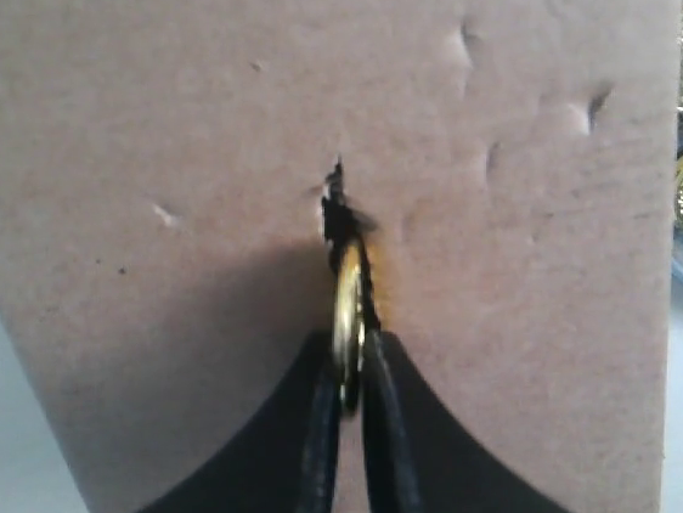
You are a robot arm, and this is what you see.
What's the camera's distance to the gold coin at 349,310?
10.1 centimeters
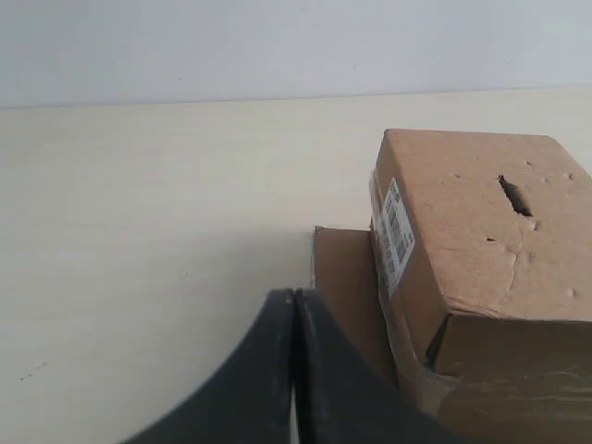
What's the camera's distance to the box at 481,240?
25.1 centimeters
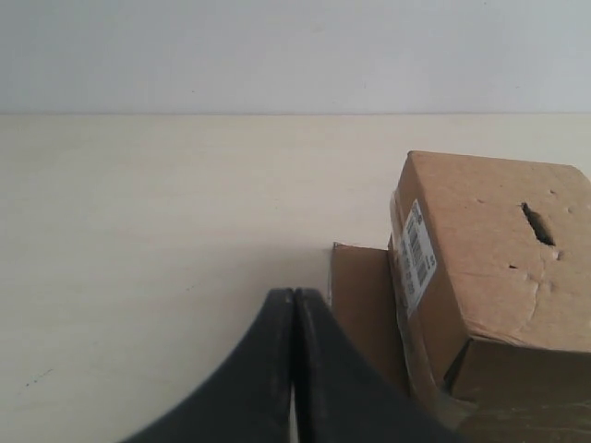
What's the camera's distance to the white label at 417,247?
29.8 centimeters
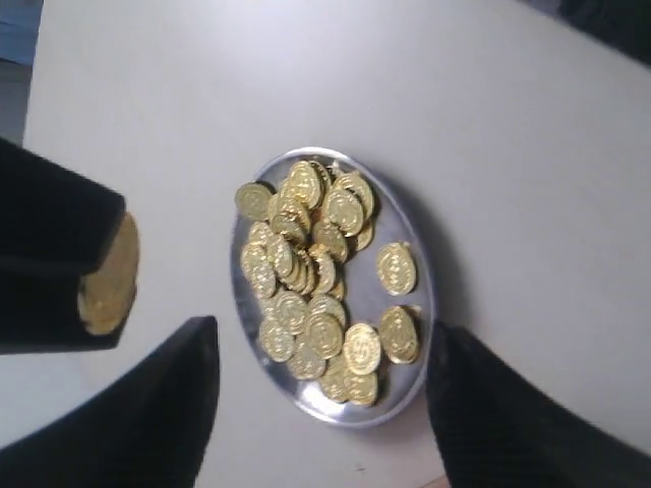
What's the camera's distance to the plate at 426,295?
30.7 centimeters
